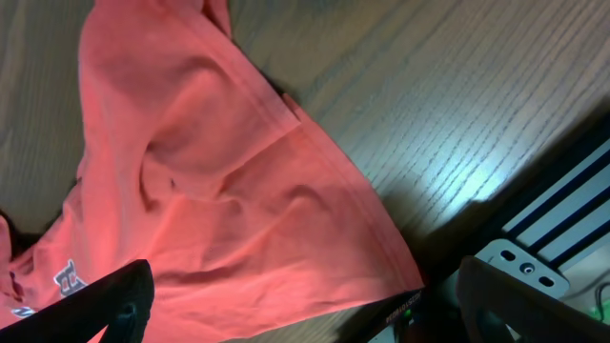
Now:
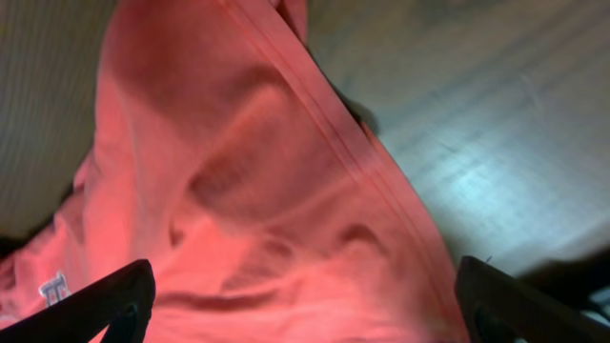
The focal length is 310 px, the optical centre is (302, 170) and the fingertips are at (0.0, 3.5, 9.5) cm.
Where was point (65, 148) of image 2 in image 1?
[69, 149]
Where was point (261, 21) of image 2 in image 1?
[193, 23]
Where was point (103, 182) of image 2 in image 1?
[92, 161]
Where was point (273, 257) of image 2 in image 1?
[236, 222]
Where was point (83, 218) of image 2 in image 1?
[82, 199]
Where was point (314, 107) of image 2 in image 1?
[243, 85]
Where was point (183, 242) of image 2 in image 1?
[157, 208]
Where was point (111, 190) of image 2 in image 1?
[97, 167]
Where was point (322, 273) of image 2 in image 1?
[282, 235]
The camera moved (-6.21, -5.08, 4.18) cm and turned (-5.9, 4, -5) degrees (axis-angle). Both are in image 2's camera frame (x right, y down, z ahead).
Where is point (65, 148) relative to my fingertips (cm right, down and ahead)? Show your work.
In image 1: (69, 149)
Lens distortion: small
Without the rotation = (69, 149) rotated by (5.9, -4, 5) degrees = (33, 92)
Shift in y = 92 − 148 = -56 px
Pixels from centre = 92 − 170 = -78 px
Depth = (focal length × move down − pixels from centre × move ahead) / shift = (310 × (-5.08) − (-78) × 4.18) / (-56) = (-1574.8 − (-326.04)) / (-56) = -1248.76 / (-56) = 22.3 cm
Right of the camera ≈ -17.3 cm
Down from the camera ≈ -1.6 cm
Offset = (right, down, depth) − fingertips = (-17.3, -1.6, 22.3) − (0.0, 3.5, 9.5) = (-17.3, -5.1, 12.8) cm
If I closed now, would that point be between the fingertips? no
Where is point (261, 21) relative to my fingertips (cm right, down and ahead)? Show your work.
In image 1: (193, 23)
Lens distortion: small
Without the rotation = (193, 23) rotated by (5.9, -4, 5) degrees = (177, -34)
Shift in x = 177 − 261 = -84 px
Pixels from centre = 177 − 302 = -125 px
Depth = (focal length × move right − pixels from centre × move ahead) / shift = (310 × (-6.21) − (-125) × 4.18) / (-84) = (-1925.1 − (-522.5)) / (-84) = -1402.6 / (-84) = 16.7 cm
Right of the camera = (x − centre x) × depth / focal length = (261 − 302) × 16.7 / 310 = -2.2 cm
Down from the camera = (y − centre y) × depth / focal length = (21 − 170) × 16.7 / 310 = -8.0 cm
Offset = (right, down, depth) − fingertips = (-2.2, -8.0, 16.7) − (0.0, 3.5, 9.5) = (-2.2, -11.5, 7.2) cm
If I closed now, would that point be between the fingertips? no
